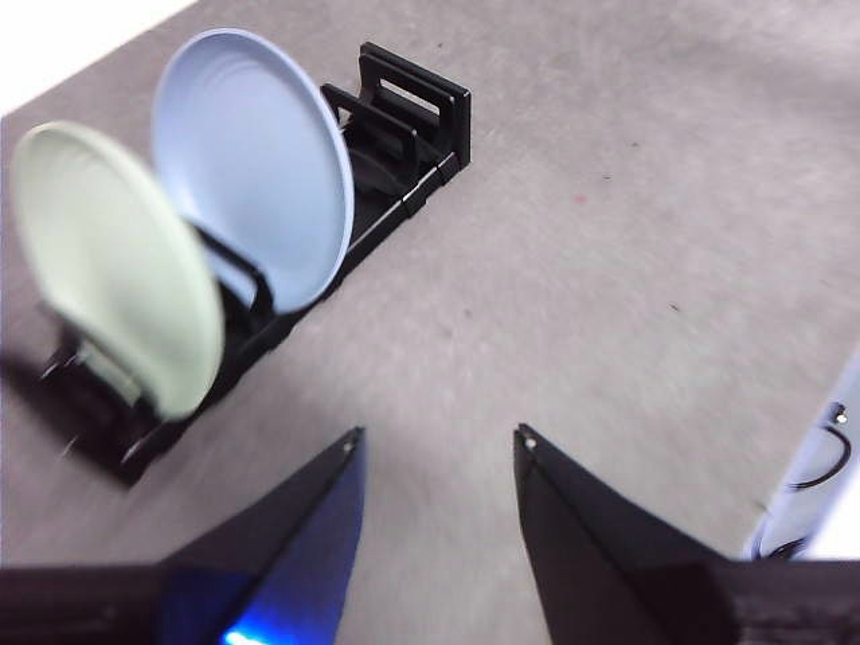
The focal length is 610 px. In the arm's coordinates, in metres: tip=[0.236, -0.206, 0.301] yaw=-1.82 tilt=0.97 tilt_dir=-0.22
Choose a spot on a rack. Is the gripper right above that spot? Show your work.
Rack: at (403, 129)
Where the gripper would land: (466, 641)
Offset right in the picture ≈ -0.037 m
Offset up in the picture ≈ 0.358 m
Picture right, in the arm's axes = (cos(yaw), sin(yaw)) = (cos(-1.82), sin(-1.82)) = (-0.247, -0.969)
Picture up, in the arm's axes = (-sin(yaw), cos(yaw)) = (0.969, -0.247)
Move = offset right × picture right + offset up × picture up = -0.037 × (-0.247, -0.969) + 0.358 × (0.969, -0.247) = (0.356, -0.053) m
New position = tip + move = (0.236, -0.206) + (0.356, -0.053) = (0.592, -0.259) m
Distance to move = √(0.356² + (-0.053)²) = 0.360 m
Lined up (within 0.02 m)? 0.360 ≥ 0.02, so no
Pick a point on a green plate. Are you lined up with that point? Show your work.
Green plate: at (114, 262)
Where the gripper would land: (466, 641)
Offset right in the picture ≈ -0.231 m
Offset up in the picture ≈ 0.221 m
Picture right, in the arm's axes = (cos(yaw), sin(yaw)) = (cos(-1.82), sin(-1.82)) = (-0.247, -0.969)
Picture up, in the arm's axes = (-sin(yaw), cos(yaw)) = (0.969, -0.247)
Move = offset right × picture right + offset up × picture up = -0.231 × (-0.247, -0.969) + 0.221 × (0.969, -0.247) = (0.271, 0.169) m
New position = tip + move = (0.236, -0.206) + (0.271, 0.169) = (0.507, -0.037) m
Distance to move = √(0.271² + 0.169²) = 0.319 m
Lined up (within 0.02 m)? 0.319 ≥ 0.02, so no
